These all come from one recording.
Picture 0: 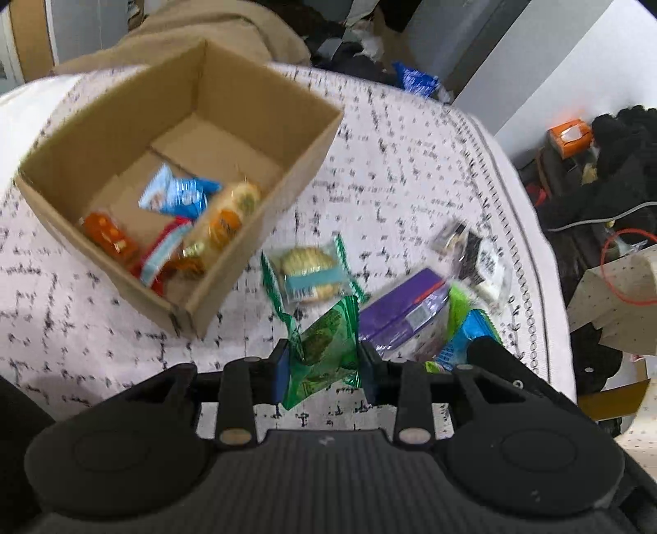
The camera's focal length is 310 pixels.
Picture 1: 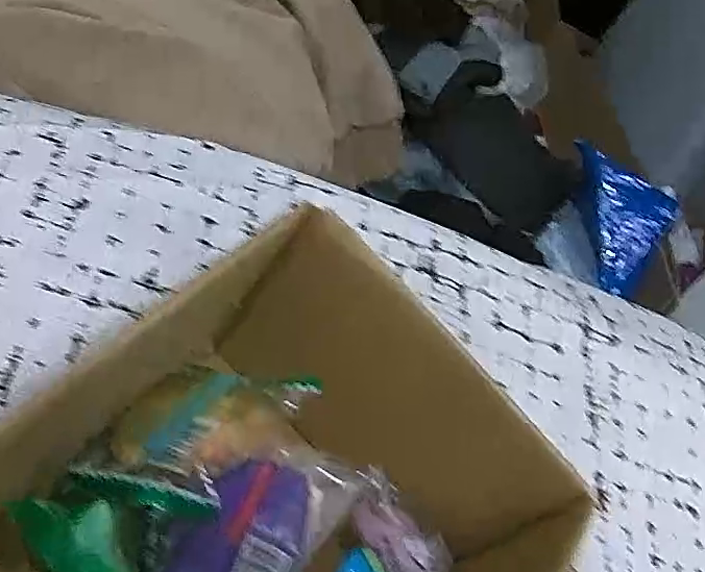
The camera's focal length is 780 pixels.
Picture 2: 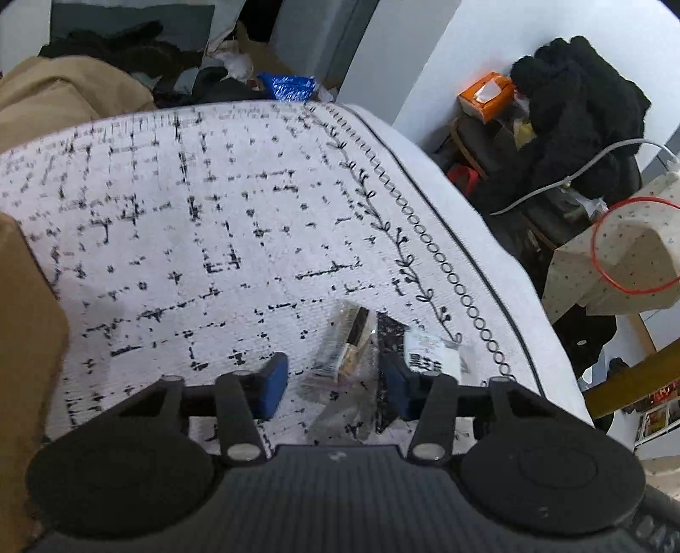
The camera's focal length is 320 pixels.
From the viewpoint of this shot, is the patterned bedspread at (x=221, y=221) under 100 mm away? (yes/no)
no

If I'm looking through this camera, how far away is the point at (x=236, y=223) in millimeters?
212

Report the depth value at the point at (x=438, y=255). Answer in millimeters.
260

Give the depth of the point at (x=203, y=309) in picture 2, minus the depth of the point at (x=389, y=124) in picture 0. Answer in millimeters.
-201

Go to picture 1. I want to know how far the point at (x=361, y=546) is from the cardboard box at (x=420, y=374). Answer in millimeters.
67

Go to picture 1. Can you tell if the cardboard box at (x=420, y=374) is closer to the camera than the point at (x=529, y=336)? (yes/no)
yes

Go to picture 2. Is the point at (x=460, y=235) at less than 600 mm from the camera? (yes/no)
yes

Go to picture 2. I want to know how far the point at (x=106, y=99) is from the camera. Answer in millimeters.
432

